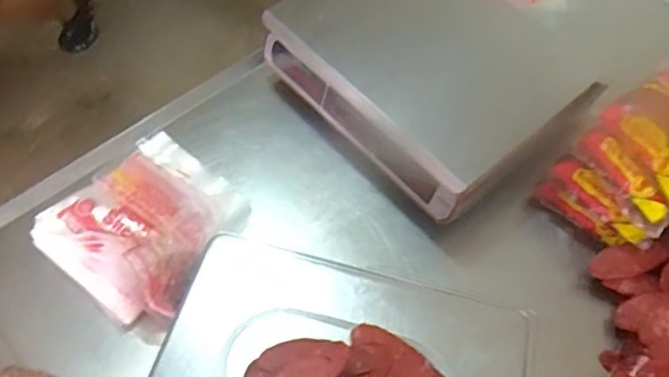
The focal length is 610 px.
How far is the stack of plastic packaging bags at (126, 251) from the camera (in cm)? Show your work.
Edge pixels: (221, 176), (99, 306)
Real size ≈ 20.6 cm
Size in the image = √((221 − 99)² + (306 − 176)²) = 178 px
Distance from the camera = focal length × real size ÷ size in the image = 610 × 20.6 ÷ 178 = 70.6 cm
